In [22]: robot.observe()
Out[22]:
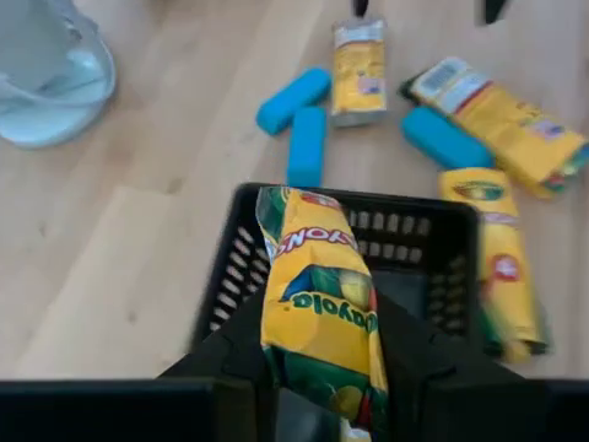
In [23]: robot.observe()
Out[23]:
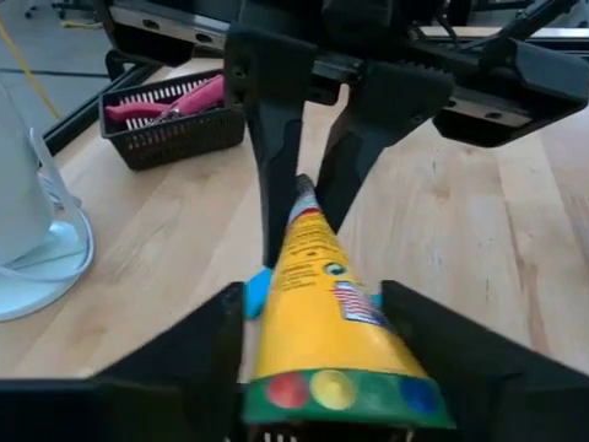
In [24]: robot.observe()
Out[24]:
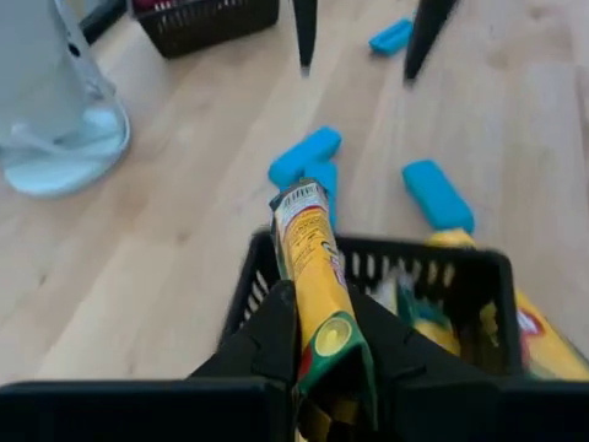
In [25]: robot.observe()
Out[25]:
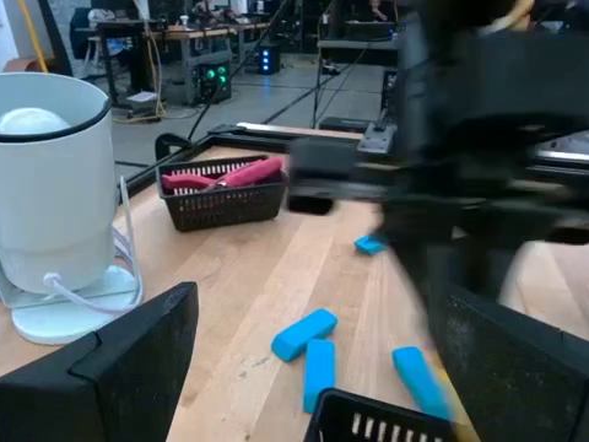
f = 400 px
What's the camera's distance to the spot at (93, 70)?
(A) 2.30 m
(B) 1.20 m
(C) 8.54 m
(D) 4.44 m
(D) 4.44 m
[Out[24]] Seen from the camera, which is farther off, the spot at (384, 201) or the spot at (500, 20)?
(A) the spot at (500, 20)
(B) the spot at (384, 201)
(A) the spot at (500, 20)
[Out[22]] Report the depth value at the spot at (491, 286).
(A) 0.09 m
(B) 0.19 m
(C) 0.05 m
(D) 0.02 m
(B) 0.19 m
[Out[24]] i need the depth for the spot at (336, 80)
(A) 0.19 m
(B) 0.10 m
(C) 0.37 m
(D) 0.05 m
(C) 0.37 m
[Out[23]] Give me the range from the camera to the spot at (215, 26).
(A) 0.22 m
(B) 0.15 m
(B) 0.15 m
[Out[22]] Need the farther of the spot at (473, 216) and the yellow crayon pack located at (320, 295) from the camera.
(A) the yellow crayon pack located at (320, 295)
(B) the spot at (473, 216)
(B) the spot at (473, 216)
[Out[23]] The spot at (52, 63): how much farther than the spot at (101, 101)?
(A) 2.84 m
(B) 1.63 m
(A) 2.84 m
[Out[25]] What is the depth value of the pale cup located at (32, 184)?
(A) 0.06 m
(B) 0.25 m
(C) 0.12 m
(B) 0.25 m
